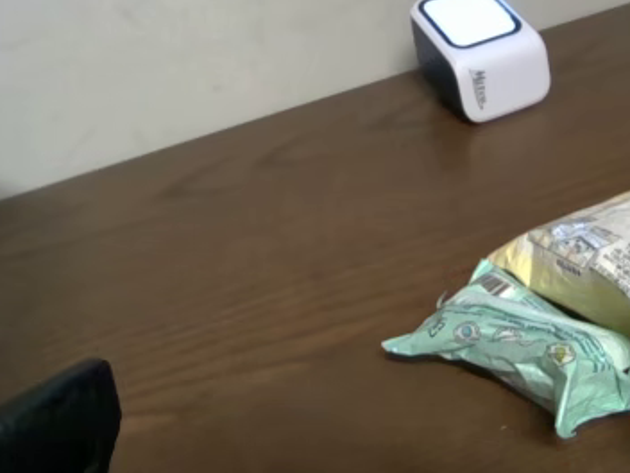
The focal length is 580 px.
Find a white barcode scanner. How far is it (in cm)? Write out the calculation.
Pixel: (482, 52)
Opposite edges: (423, 70), (537, 32)
Span in the image = sqrt((537 - 423)^2 + (70 - 32)^2) = 120 px
Physical span: about 10.7 cm
Depth = focal length * physical span / span in the image = 580 * 10.7 / 120 = 51.7 cm
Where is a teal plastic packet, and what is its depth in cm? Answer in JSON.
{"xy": [589, 371], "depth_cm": 24.2}
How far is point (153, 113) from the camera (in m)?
0.556
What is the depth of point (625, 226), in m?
0.276
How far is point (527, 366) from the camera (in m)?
0.251
